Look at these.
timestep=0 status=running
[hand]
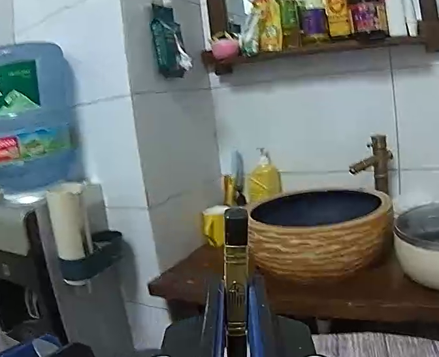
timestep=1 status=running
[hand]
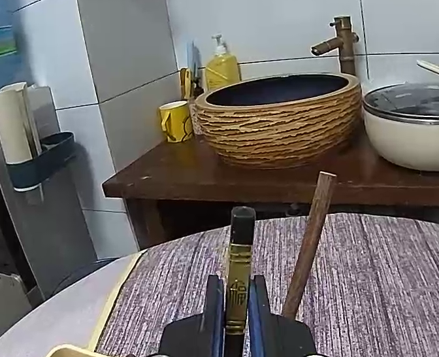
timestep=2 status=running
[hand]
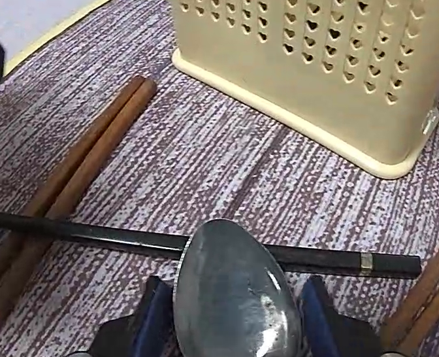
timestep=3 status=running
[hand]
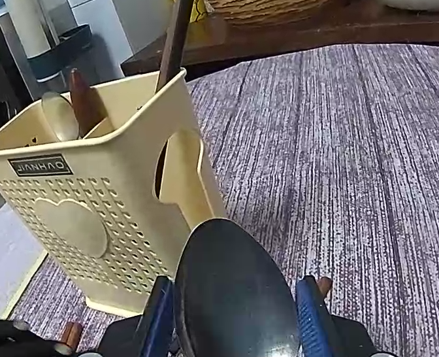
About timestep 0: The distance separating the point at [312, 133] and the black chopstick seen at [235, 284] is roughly 1141 mm.
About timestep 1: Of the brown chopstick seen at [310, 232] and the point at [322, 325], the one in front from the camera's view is the brown chopstick seen at [310, 232].
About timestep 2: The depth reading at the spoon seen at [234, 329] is 108 mm.
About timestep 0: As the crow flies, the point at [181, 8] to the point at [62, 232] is 766 mm.
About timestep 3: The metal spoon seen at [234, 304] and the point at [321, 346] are 33 mm apart.
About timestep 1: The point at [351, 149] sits 859 mm from the camera.
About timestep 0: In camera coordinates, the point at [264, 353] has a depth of 86 mm.
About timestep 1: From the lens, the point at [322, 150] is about 816 mm away.
